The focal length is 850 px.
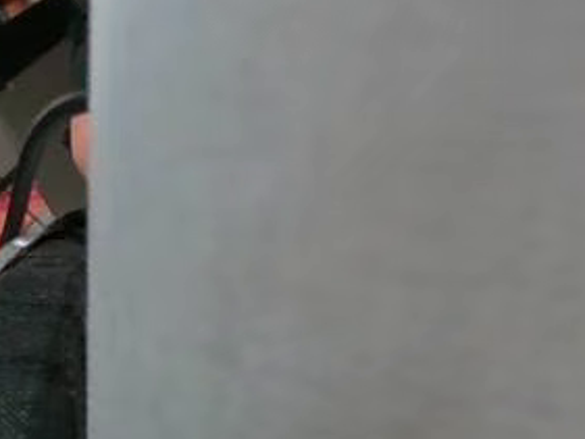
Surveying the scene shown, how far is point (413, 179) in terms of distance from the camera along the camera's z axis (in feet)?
0.161

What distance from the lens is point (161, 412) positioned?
5.5 centimetres

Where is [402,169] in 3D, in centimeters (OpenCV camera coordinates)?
(0.6, -0.3, 4.9)

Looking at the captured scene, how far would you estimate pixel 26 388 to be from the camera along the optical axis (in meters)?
0.065

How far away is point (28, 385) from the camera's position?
0.065m

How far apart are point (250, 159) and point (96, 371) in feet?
0.062

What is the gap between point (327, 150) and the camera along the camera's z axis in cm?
4.9

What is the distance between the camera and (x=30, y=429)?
63 millimetres

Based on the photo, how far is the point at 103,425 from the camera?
5.7cm

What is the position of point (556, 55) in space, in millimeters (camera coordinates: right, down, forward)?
(14, -9, 47)

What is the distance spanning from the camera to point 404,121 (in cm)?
4.8

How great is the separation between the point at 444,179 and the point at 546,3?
11mm

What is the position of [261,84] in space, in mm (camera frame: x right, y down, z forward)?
(-2, -8, 48)

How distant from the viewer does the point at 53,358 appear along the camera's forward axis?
6.8 cm
